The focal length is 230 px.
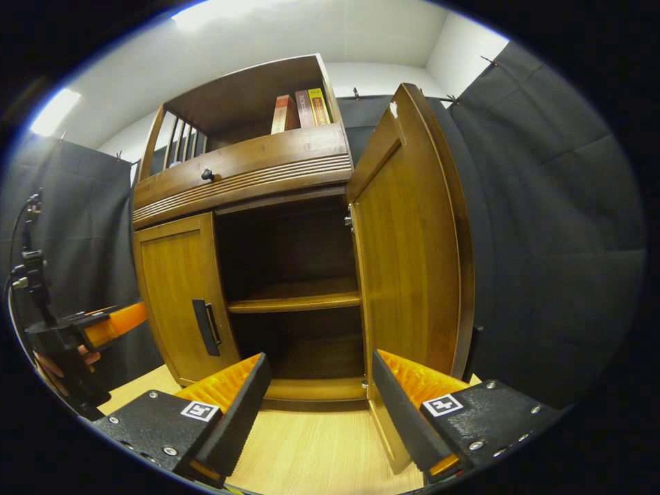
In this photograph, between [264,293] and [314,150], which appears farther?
[264,293]

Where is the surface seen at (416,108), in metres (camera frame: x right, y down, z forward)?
(0.053, -0.092, 0.097)

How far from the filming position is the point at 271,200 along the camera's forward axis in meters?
0.406

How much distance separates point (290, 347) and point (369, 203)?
0.742 metres

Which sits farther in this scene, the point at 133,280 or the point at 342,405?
the point at 133,280

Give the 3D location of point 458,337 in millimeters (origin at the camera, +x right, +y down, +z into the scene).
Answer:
(73, 55, 98)

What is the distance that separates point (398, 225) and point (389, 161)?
0.196 ft

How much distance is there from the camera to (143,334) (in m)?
0.953

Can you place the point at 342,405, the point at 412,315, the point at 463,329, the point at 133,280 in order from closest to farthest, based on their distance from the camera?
the point at 463,329
the point at 412,315
the point at 342,405
the point at 133,280

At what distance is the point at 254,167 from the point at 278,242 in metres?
0.464

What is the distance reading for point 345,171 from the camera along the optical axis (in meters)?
0.384

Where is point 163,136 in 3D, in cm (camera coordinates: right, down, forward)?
(-104.3, -82.9, 92.8)

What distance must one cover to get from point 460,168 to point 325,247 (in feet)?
2.546

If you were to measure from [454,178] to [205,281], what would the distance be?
0.476 meters

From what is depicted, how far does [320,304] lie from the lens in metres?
0.418

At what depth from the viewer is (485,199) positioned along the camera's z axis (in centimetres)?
82.5

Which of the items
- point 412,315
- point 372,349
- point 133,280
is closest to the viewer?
point 412,315

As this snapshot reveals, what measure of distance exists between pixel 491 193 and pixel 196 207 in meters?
1.135

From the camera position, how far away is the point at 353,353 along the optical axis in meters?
0.676

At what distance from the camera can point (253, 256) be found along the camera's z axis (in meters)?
0.839

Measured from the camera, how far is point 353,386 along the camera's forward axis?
1.579 feet

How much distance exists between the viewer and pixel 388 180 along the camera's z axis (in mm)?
177
